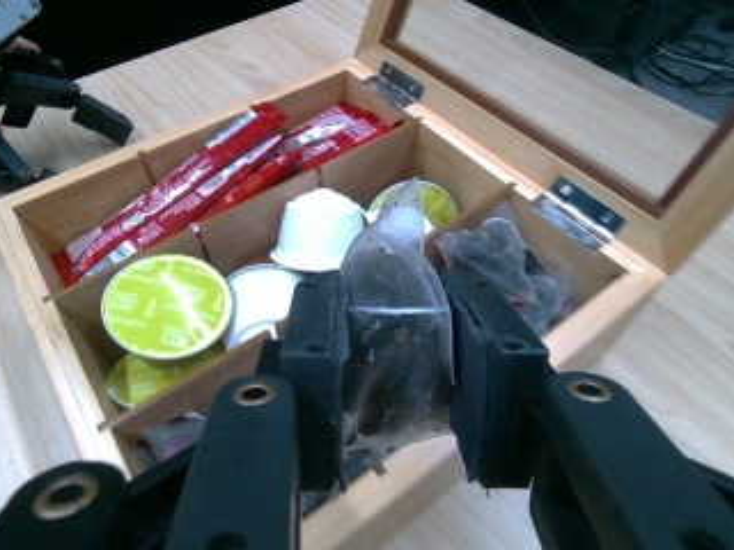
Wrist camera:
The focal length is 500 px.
Operator: From the viewpoint of someone facing the lens, which side is the lid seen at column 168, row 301 on when compared to the cup, right or left?
A) right
B) left
Robot: A)
Operator: If this camera image were flipped horizontally twice, which side of the teabag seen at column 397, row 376 would the lid be on: left or right?
A) right
B) left
Robot: B)
Operator: After rotating the image 180 degrees, would the teabag be shown higher than the cup?
A) yes
B) no
Robot: A)
Operator: After exchanging the positions of the cup and the teabag, would the camera see the teabag as the more distant of the two?
A) no
B) yes
Robot: B)
